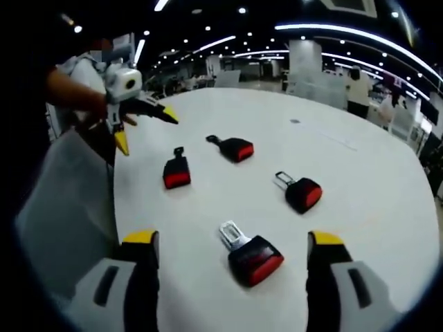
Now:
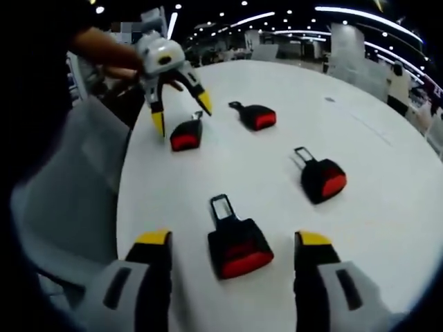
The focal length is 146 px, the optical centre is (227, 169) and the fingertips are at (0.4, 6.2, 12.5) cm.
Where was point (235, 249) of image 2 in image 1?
[254, 260]
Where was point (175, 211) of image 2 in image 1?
[186, 243]
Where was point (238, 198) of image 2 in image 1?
[241, 223]
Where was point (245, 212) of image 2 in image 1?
[251, 233]
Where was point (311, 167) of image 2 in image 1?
[292, 187]
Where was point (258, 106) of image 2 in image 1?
[236, 139]
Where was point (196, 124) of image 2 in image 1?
[183, 161]
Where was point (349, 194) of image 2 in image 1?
[327, 203]
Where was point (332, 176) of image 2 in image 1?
[311, 190]
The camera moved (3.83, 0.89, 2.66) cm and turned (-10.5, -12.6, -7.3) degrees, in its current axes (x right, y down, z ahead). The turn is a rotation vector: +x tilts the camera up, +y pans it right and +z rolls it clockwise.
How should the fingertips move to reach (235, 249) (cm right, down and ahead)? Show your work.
In image 1: (254, 260)
Lens distortion: significant, but it mostly cancels in the depth
Without the rotation = (254, 260) rotated by (10.5, 12.6, 7.3) degrees = (275, 235)
Disparity in x = 275 - 235 = 40 px
Pixels from centre = 275 - 227 = 48 px
Depth = (focal length * move right - pixels from centre * move ahead) / disparity = (146 * 3.83 - 48 * 2.66) / 40 = (559.18 - 127.68) / 40 = 431.5 / 40 = 10.8 cm
Right of the camera: about 0.7 cm
Down from the camera: about 6.7 cm
From the fingertips = (right, down, depth) - fingertips = (0.7, 6.7, 10.8) - (0.4, 6.2, 12.5) = (0.3, 0.5, -1.7) cm
Between the fingers? yes
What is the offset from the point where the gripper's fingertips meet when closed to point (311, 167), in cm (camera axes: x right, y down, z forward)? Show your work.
In image 1: (292, 187)
Lens distortion: too large to triangulate
Estimated depth: about 15.1 cm
Right of the camera: about 9.8 cm
Down from the camera: about -0.2 cm
From the fingertips = (right, down, depth) - fingertips = (9.8, -0.2, 15.1) - (0.4, 6.2, 12.5) = (9.4, -6.4, 2.6) cm
Between the fingers? no
